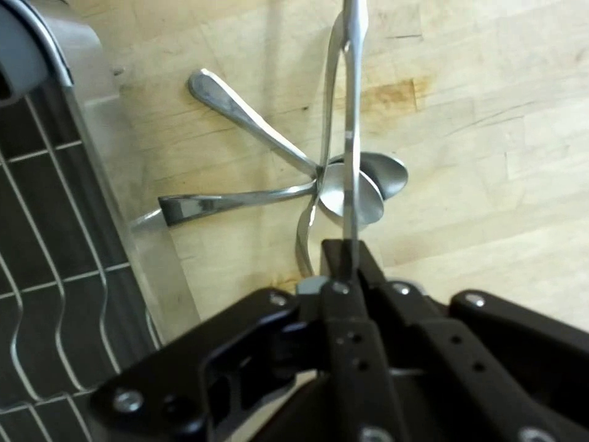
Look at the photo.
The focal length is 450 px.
Q1. The spoon bowl at x=369, y=201 and the spot at x=456, y=224: distance?
1. 1.0 cm
2. 2.1 cm
3. 8.3 cm
4. 4.1 cm
A1. 3

Q2. The spot at x=26, y=358 and the spot at x=157, y=195: distance?
1. 15.3 cm
2. 33.1 cm
A2. 1

Q3. The spot at x=257, y=148 and the spot at x=515, y=144: distance?
1. 9.2 cm
2. 19.1 cm
3. 4.4 cm
A3. 2

Q4. The spot at x=91, y=84 and the spot at x=8, y=290: distance?
1. 32.0 cm
2. 16.9 cm
3. 8.9 cm
A4. 2

Q5. Depth to the spot at x=26, y=358, please.
1. 48.5 cm
2. 31.6 cm
3. 20.6 cm
4. 13.4 cm
A5. 2

